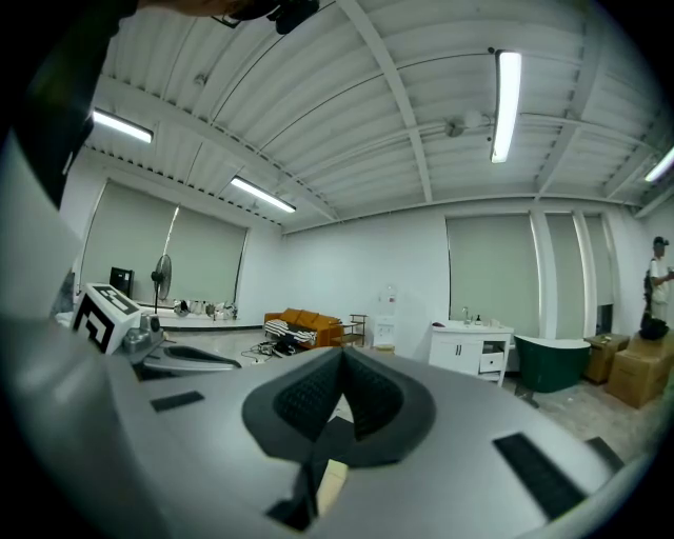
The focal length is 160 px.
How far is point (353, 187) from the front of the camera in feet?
8.645

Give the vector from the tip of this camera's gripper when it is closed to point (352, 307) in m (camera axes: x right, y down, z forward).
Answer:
(0.230, 0.765, 2.980)

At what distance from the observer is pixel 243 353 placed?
7.291ft

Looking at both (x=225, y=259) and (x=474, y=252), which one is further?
(x=225, y=259)

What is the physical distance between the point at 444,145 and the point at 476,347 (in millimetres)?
2543

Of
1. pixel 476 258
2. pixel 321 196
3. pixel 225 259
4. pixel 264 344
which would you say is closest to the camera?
pixel 476 258

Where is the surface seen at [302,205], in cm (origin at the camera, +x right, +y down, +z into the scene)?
(-85.8, -137.2, 338.0)

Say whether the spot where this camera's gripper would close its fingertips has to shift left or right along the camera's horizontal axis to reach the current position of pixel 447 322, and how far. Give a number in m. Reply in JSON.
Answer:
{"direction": "right", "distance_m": 1.610}

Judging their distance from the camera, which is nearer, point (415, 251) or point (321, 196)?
point (415, 251)

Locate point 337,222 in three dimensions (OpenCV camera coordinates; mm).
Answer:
(-84, -1059, 3715)

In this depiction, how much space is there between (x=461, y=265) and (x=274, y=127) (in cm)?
329.7

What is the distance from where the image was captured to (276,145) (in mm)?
1737

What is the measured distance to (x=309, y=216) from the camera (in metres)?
3.904

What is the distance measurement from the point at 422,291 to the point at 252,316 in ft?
13.306

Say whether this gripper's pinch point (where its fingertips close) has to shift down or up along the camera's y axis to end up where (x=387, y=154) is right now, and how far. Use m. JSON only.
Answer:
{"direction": "up", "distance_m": 1.553}

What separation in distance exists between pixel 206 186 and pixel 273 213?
5.507ft

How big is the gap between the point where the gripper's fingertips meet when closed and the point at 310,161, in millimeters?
2551

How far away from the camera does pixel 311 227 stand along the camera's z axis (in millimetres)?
4166

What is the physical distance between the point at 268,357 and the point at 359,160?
10.927ft

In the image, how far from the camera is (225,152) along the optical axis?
5.016ft

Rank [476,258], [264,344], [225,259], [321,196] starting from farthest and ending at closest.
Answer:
1. [225,259]
2. [321,196]
3. [264,344]
4. [476,258]

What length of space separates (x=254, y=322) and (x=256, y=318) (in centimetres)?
12.7

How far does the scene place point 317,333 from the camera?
253.5 cm

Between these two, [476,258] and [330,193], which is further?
[330,193]

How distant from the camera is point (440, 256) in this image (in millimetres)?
2393

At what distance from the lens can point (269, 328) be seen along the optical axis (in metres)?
3.230

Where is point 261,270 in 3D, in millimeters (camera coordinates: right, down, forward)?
(-2185, 89, 4102)
